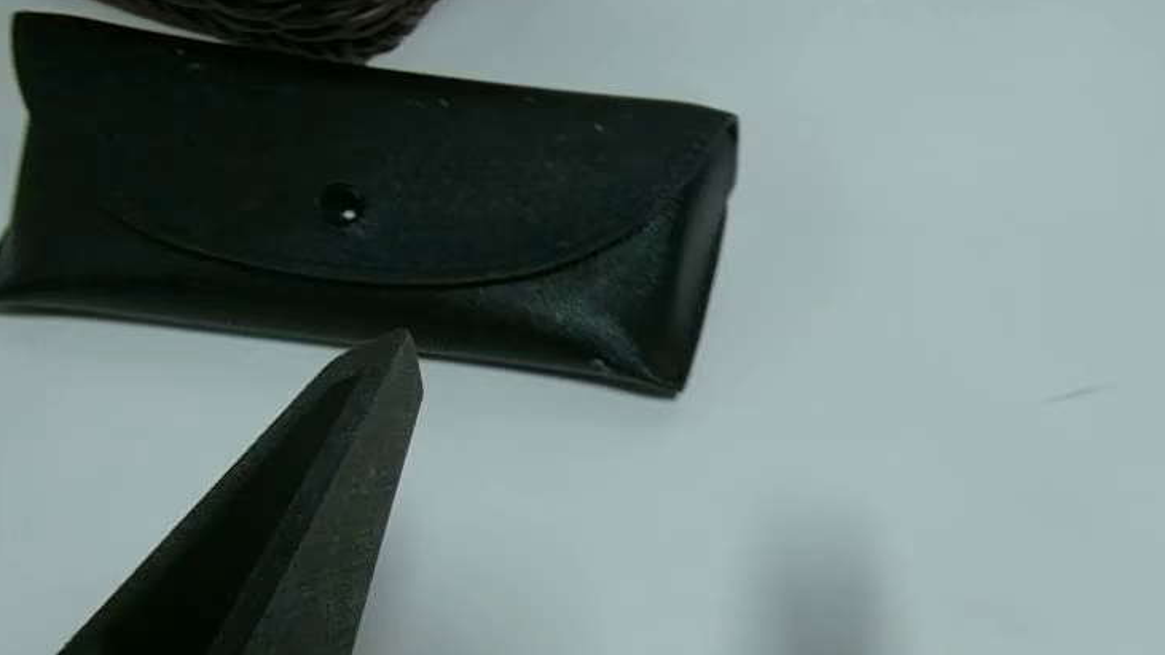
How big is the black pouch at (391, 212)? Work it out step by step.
Actual size ≈ 15.0 cm
Edges: (22, 160), (716, 258)
Size in the image = √((716 − 22)² + (258 − 160)²) = 701 px
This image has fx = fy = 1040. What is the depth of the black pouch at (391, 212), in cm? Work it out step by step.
Distance from the camera = focal length × actual size / size in the image = 1040 × 15.0 / 701 = 22.3 cm
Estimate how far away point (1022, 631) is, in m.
0.213
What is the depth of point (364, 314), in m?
0.218
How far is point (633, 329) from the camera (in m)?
0.226
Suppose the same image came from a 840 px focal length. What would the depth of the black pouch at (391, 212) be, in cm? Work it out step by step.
Distance from the camera = focal length × actual size / size in the image = 840 × 15.0 / 701 = 18.0 cm
